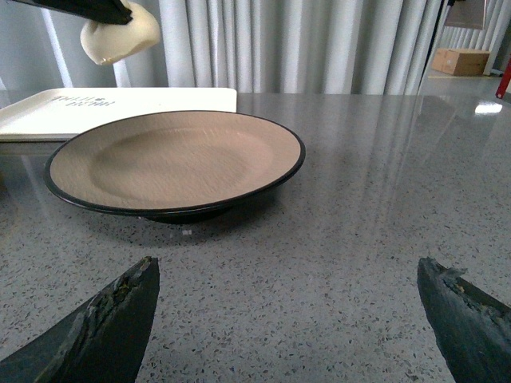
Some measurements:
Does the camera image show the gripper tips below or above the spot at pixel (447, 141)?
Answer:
below
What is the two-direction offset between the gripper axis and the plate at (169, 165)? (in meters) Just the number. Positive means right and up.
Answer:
(-0.095, -0.065)
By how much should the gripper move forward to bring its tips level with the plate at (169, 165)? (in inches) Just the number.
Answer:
8.5
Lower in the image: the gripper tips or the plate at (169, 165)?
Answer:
the gripper tips
